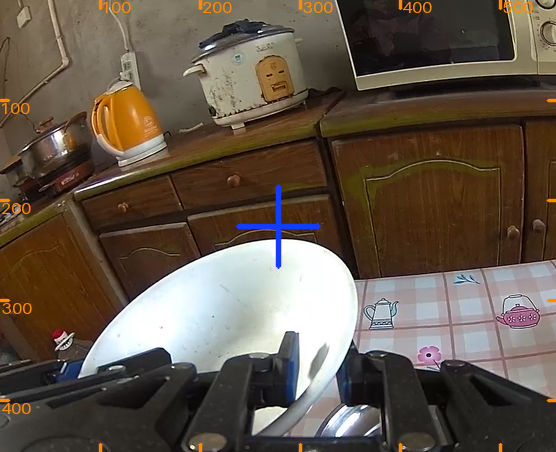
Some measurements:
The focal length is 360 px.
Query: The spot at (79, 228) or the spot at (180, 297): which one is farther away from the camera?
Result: the spot at (79, 228)
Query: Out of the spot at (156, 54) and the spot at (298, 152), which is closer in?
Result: the spot at (298, 152)
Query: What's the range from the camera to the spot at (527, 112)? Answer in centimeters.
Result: 48.9 centimeters
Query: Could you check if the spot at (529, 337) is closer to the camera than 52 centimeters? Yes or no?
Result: yes
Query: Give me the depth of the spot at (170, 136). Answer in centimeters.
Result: 118.1 centimeters
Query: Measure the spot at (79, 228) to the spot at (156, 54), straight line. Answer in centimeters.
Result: 69.3 centimeters
